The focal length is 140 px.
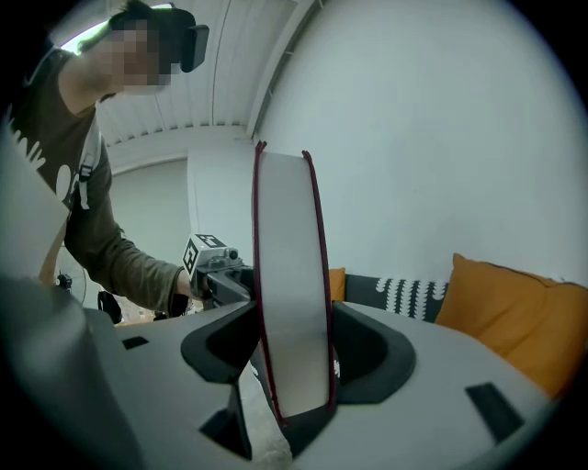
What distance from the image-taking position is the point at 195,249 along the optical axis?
21.4cm

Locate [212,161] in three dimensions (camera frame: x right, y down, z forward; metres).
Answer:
(-1.141, -1.017, 1.644)

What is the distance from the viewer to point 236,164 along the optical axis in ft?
5.832

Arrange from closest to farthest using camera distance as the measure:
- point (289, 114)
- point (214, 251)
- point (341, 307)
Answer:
point (341, 307), point (214, 251), point (289, 114)

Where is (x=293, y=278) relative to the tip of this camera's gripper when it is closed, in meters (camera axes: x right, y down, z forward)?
(0.006, -0.020, -0.007)

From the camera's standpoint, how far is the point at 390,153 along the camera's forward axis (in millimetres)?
529

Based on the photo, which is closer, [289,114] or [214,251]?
[214,251]

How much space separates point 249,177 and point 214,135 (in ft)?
2.978

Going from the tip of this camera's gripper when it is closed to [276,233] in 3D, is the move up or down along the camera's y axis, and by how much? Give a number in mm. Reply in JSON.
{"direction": "up", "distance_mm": 53}

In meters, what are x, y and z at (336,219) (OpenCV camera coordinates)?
(0.275, -0.092, 0.881)

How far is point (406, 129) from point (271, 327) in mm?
809

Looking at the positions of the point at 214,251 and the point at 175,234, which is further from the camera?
the point at 175,234

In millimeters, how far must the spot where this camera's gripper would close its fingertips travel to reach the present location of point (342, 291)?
748

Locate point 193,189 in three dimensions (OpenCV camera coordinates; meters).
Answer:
(-1.302, -0.573, 1.515)

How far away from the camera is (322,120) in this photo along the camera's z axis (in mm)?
843

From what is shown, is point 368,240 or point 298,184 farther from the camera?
point 368,240

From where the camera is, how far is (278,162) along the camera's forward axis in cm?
11.4

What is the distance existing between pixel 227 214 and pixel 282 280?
1796 millimetres

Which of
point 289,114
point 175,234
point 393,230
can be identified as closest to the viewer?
point 393,230

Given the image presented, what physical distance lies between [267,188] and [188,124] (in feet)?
8.409

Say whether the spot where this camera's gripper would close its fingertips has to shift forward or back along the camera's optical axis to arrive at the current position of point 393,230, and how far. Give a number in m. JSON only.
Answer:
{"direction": "forward", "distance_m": 0.463}

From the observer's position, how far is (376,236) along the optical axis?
65.2 centimetres

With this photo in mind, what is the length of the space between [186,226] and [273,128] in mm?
1716

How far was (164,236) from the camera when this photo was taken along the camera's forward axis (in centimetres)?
150.7

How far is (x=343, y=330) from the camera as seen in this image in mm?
85

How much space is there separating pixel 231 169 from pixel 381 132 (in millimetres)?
1826

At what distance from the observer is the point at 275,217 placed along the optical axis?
0.105 metres
